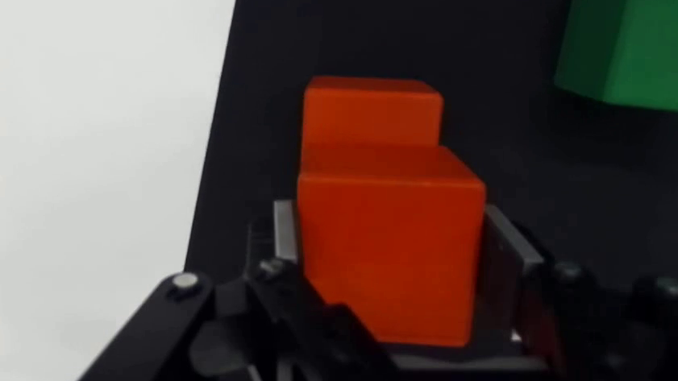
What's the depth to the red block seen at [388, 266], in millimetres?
171
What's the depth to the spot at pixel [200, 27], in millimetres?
264
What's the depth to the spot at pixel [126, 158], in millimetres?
285
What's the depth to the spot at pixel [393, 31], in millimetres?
260
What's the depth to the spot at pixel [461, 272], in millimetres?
172
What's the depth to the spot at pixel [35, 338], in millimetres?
319
